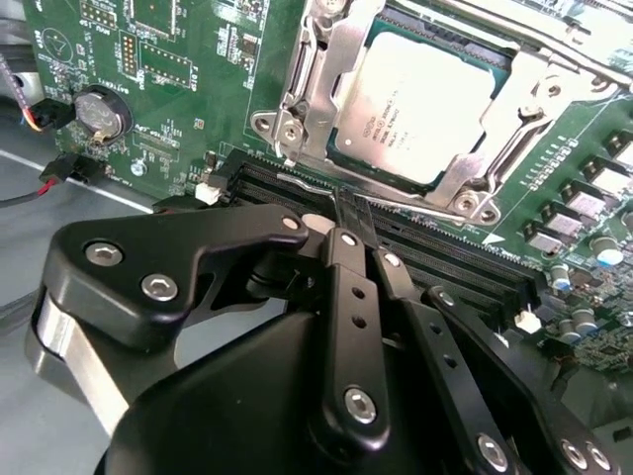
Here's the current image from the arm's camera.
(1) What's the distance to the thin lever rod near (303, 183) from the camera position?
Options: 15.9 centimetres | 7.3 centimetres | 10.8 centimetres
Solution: 15.9 centimetres
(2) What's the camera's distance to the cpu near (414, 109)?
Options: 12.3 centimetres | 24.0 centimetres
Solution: 12.3 centimetres
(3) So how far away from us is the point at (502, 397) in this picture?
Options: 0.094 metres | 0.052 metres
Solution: 0.094 metres
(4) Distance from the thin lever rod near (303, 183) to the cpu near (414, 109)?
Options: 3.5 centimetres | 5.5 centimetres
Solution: 5.5 centimetres
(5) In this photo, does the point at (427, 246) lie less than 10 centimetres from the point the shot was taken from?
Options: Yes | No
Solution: No
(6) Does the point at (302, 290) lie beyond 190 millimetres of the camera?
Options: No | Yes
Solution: No
